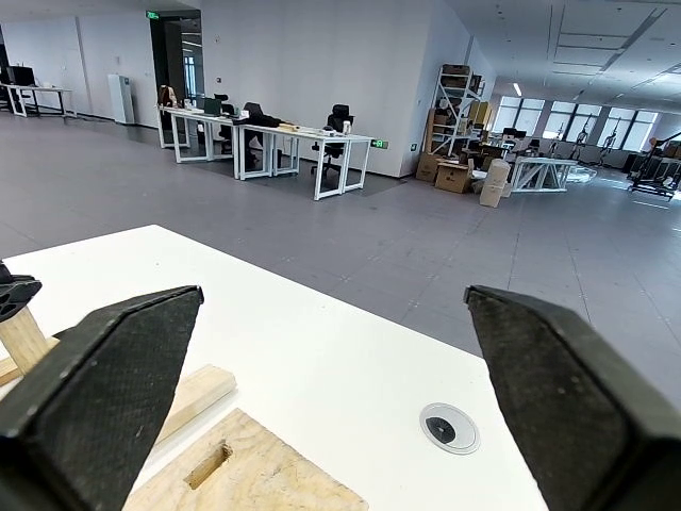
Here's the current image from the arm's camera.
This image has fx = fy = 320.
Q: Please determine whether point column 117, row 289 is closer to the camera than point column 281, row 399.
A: no
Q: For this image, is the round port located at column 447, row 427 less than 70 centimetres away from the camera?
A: yes
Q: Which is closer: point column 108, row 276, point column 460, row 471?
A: point column 460, row 471
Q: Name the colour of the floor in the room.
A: Grey
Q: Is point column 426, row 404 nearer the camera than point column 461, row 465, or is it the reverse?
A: point column 461, row 465
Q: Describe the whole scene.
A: Two dark gripper fingers reach over a white tabletop that holds pieces of light wood and has a round grommet set into it. Beyond it is a spacious room with white desks and black office chairs near a wall. Farther right are a storage rack, cardboard boxes and assorted equipment in front of a row of windows.
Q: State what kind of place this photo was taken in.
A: A large open-plan office or workspace
